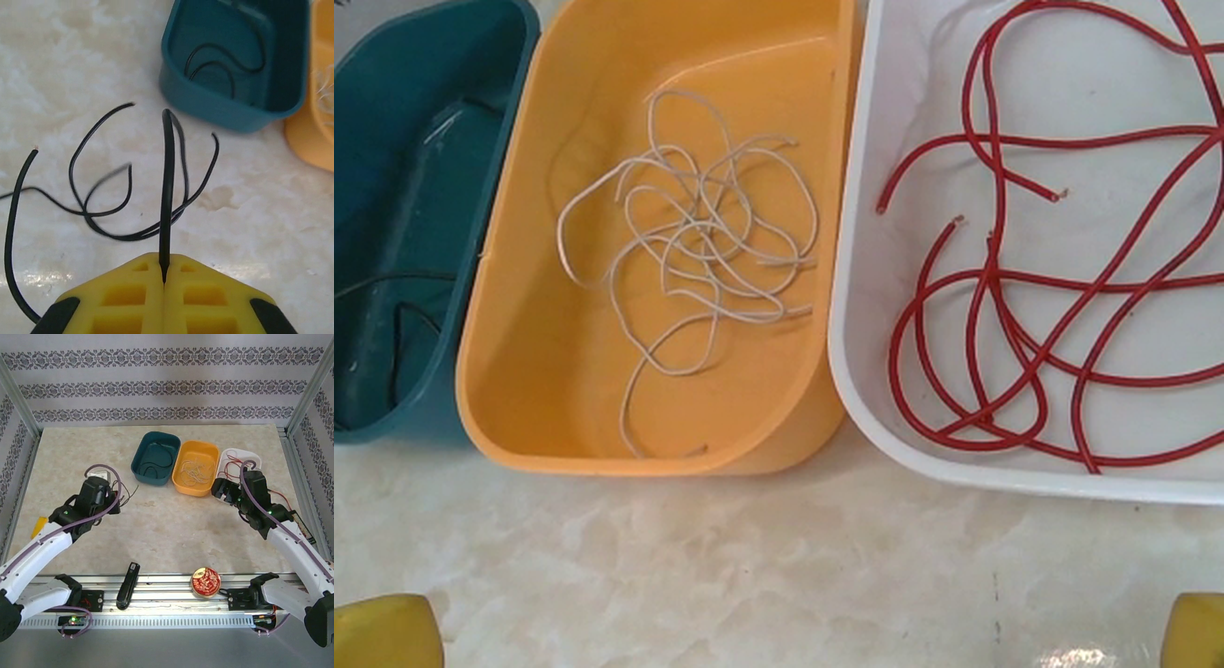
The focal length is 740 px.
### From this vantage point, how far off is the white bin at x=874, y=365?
The white bin at x=874, y=365 sits about 24.8 cm away.

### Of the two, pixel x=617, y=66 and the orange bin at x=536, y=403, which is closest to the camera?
That would be the orange bin at x=536, y=403.

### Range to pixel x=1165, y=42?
Close to 28.5 cm.

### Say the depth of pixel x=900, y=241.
Roughly 28.2 cm.

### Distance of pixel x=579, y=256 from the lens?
The depth is 36.2 cm.

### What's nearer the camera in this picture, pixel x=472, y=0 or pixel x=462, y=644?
It looks like pixel x=462, y=644 is nearer.

